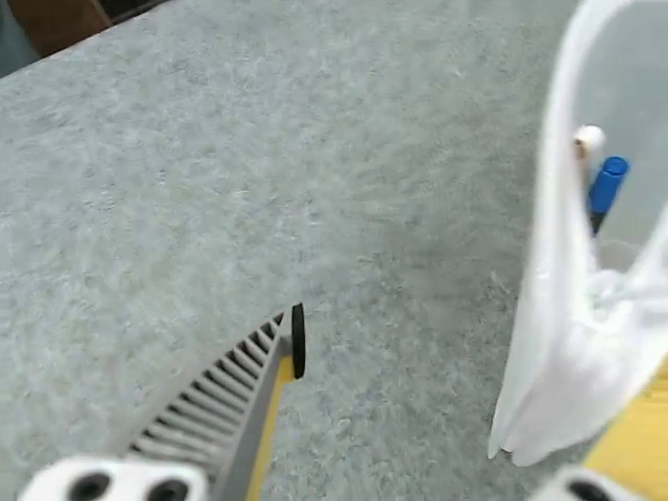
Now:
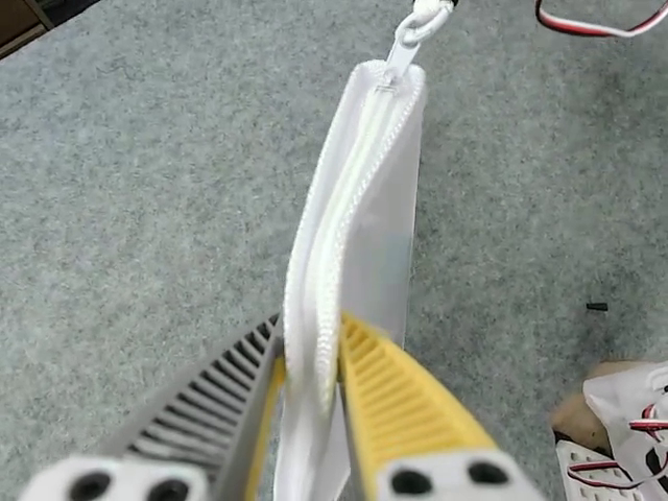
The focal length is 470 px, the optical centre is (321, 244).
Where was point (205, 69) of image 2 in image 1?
[274, 78]
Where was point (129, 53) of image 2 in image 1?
[194, 56]
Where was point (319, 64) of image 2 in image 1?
[403, 81]
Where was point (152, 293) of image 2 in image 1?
[184, 323]
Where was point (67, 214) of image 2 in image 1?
[101, 222]
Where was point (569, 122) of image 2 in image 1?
out of view
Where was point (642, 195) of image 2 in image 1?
out of view
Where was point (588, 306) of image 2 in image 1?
out of view
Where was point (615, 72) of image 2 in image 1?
out of view
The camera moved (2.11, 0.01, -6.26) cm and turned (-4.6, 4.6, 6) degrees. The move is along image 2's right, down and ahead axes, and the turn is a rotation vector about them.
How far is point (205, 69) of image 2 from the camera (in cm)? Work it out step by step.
In image 1: (274, 78)
Lens distortion: small
Without the rotation = (274, 78) rotated by (4.6, -4.6, -6) degrees = (213, 40)
Disparity in y = 40 - 69 = -29 px
Pixels from centre = 40 - 244 = -204 px
Depth = (focal length * move down - pixels from centre * move ahead) / disparity = (470 * 0.01 - (-204) * (-6.26)) / (-29) = (4.7 - 1277.04) / (-29) = -1272.34 / (-29) = 43.9 cm
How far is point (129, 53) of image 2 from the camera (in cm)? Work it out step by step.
In image 1: (194, 56)
Lens distortion: small
Without the rotation = (194, 56) rotated by (4.6, -4.6, -6) degrees = (125, 22)
Disparity in y = 22 - 53 = -31 px
Pixels from centre = 22 - 244 = -222 px
Depth = (focal length * move down - pixels from centre * move ahead) / disparity = (470 * 0.01 - (-222) * (-6.26)) / (-31) = (4.7 - 1389.72) / (-31) = -1385.02 / (-31) = 44.7 cm
